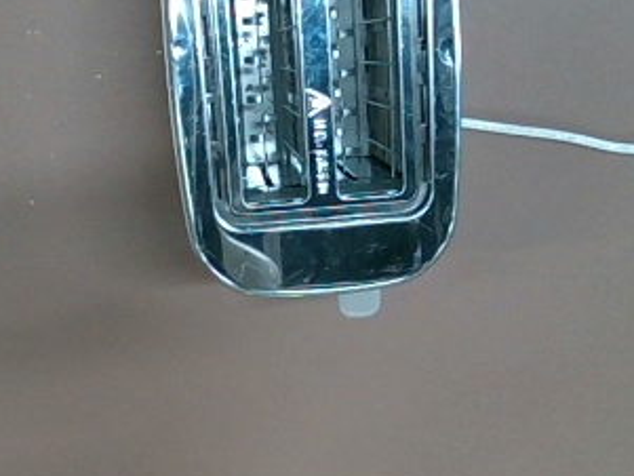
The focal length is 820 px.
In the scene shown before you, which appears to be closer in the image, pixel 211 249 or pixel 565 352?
pixel 211 249

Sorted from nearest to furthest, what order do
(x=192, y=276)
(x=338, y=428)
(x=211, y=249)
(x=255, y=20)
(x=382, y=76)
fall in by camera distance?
(x=211, y=249), (x=382, y=76), (x=255, y=20), (x=192, y=276), (x=338, y=428)

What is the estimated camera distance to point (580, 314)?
0.677m

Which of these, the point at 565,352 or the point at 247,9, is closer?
the point at 247,9

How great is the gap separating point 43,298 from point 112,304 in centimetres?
5.5

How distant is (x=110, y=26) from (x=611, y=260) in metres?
0.424

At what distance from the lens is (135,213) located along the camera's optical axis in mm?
616

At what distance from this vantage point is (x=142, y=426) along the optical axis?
65.4 cm

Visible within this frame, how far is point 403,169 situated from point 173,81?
0.439 ft

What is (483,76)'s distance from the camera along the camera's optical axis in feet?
2.051

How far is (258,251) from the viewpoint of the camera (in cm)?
45.0

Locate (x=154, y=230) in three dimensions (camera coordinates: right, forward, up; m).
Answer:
(-0.126, 0.620, 0.006)

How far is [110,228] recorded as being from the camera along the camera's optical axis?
0.616m

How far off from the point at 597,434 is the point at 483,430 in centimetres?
9.4

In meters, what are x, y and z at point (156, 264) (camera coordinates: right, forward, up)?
(-0.125, 0.627, -0.021)

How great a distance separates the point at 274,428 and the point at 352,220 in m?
0.279

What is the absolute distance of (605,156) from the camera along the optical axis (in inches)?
25.59

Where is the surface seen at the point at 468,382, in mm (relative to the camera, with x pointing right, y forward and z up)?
(120, 678, -116)

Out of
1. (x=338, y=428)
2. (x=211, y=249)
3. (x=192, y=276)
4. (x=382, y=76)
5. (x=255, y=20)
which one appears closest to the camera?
(x=211, y=249)

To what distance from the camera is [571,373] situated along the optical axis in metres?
0.687

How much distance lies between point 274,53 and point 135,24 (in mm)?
116

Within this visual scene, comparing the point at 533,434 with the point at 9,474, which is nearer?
the point at 9,474

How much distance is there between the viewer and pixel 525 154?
64.2 cm
